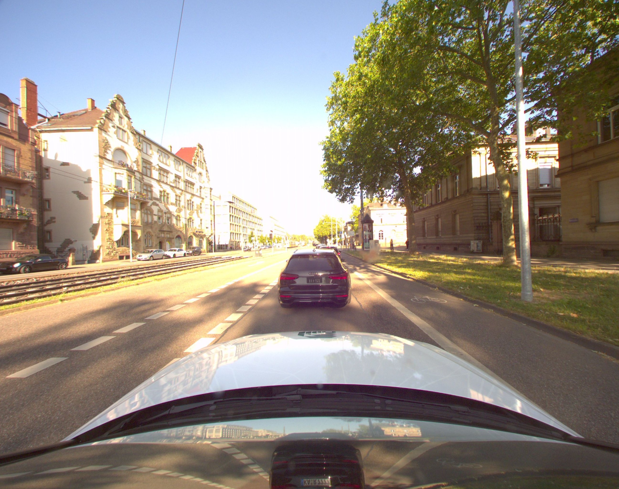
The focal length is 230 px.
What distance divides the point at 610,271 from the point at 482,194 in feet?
49.4

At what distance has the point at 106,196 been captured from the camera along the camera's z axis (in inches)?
1106

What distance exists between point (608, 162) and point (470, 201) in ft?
33.3

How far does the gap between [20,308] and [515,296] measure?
11.7 m

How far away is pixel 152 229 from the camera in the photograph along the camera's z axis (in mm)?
36719

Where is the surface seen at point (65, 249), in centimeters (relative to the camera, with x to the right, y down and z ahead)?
(-2982, 70, 2776)

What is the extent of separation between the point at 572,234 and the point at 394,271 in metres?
10.1

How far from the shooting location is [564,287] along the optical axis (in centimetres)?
598

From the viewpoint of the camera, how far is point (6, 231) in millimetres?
19609

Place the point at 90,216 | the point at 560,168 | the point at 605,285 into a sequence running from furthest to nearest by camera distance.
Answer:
1. the point at 90,216
2. the point at 560,168
3. the point at 605,285

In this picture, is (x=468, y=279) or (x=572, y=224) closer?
(x=468, y=279)

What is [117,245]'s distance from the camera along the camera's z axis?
1196 inches

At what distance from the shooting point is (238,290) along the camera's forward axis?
780 centimetres

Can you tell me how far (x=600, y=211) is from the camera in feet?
37.7

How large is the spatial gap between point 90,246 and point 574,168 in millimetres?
43721

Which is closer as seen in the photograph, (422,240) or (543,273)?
(543,273)

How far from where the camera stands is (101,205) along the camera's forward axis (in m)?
27.9

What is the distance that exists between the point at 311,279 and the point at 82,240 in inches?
1404

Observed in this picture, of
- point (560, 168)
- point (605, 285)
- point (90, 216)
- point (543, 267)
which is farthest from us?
point (90, 216)

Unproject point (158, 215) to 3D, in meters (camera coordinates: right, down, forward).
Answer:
(-25.86, -4.55, 38.64)

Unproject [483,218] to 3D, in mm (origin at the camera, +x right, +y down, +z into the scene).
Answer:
(15019, -2129, 20489)

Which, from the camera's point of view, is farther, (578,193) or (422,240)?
(422,240)

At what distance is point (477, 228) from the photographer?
2048cm
